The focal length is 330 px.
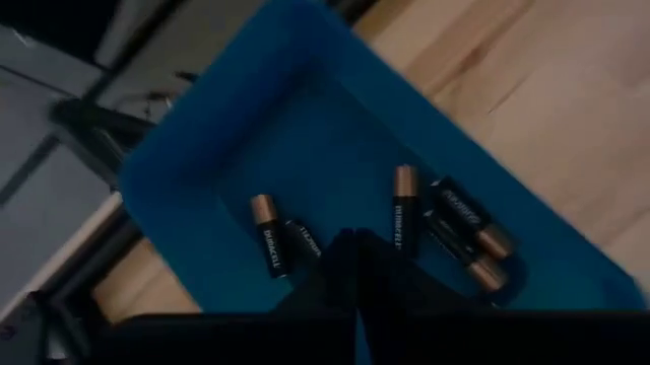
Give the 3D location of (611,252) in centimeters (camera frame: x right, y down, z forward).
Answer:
(13.5, 3.2, 15.4)

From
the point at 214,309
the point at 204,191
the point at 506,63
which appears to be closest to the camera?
the point at 214,309

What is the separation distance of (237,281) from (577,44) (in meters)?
0.21

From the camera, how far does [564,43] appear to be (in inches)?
6.47

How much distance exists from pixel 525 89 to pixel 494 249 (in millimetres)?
84

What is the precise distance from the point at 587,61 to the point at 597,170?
55mm

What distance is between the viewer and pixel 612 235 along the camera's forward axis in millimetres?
154

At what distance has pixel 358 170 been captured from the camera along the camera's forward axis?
0.18 m

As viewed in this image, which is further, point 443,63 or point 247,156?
point 247,156

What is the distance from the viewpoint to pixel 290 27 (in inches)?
5.92

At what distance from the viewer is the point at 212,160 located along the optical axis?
0.20 m

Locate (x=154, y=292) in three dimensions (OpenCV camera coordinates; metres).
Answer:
(-0.113, 0.070, 0.214)

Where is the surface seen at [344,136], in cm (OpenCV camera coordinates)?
(1.0, -2.8, 18.8)

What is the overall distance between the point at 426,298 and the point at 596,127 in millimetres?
157

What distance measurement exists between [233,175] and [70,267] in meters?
0.13

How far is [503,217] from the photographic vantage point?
6.27 inches

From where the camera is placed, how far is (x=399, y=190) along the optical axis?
0.552 ft

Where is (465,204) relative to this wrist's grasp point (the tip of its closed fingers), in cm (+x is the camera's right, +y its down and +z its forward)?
(5.7, -1.0, 4.8)

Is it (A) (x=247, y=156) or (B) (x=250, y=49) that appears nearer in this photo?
(B) (x=250, y=49)

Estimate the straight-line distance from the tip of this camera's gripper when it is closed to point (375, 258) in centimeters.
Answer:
2.9

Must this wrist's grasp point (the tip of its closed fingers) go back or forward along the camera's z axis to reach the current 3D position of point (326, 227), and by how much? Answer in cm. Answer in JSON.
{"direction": "forward", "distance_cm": 7.8}

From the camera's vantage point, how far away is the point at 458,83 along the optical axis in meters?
0.17

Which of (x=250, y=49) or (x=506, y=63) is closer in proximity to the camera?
(x=250, y=49)

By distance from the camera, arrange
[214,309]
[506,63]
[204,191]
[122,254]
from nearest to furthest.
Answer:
1. [214,309]
2. [506,63]
3. [204,191]
4. [122,254]

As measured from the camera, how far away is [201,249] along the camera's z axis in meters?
0.17

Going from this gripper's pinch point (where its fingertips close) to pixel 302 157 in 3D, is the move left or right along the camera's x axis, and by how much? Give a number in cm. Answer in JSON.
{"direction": "left", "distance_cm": 2.5}

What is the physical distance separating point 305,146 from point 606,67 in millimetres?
157
